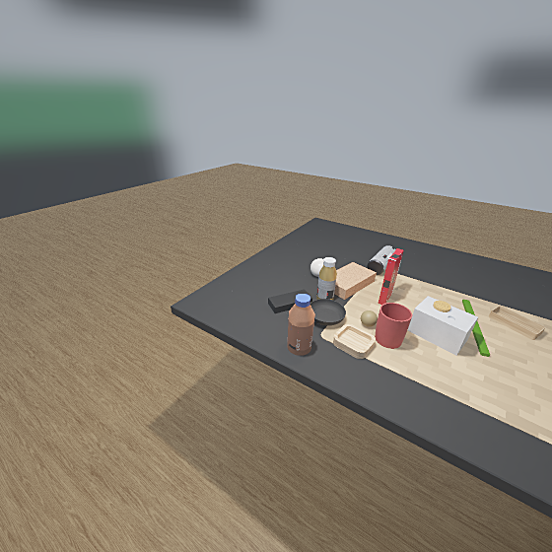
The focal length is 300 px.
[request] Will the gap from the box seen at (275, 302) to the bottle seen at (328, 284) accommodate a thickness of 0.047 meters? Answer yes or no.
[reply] no
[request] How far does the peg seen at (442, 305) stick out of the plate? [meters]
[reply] 0.007
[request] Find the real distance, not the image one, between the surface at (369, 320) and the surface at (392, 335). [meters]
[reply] 0.073
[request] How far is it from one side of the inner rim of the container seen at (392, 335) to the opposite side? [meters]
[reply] 0.062
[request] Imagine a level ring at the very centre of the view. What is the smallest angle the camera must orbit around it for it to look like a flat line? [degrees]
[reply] 31
